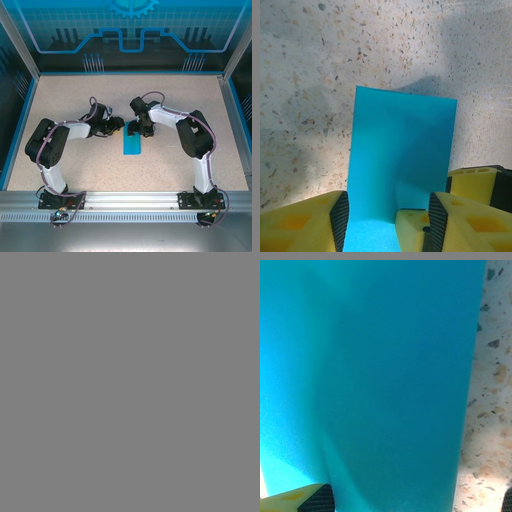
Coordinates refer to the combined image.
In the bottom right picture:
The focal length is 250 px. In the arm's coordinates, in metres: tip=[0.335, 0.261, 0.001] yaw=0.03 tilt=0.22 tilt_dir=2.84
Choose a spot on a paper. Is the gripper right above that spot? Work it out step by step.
Paper: at (361, 374)
Going straight down, the gripper lands at: (423, 495)
Offset right in the picture ~ -0.020 m
Offset up in the picture ~ 0.046 m
Picture right, in the arm's axes = (cos(yaw), sin(yaw)) = (cos(0.03), sin(0.03)) = (1.000, 0.030)
Picture up, in the arm's axes = (-sin(yaw), cos(yaw)) = (-0.030, 1.000)
Move = offset right * picture right + offset up * picture up = -0.020 * (1.000, 0.030) + 0.046 * (-0.030, 1.000) = (-0.021, 0.045) m
Target = tip + move = (0.335, 0.261) + (-0.021, 0.045) = (0.314, 0.306) m
Distance to move = sqrt((-0.021)**2 + 0.045**2) = 0.050 m
Lined up (within 0.02 m)? 0.050 >= 0.02, so no
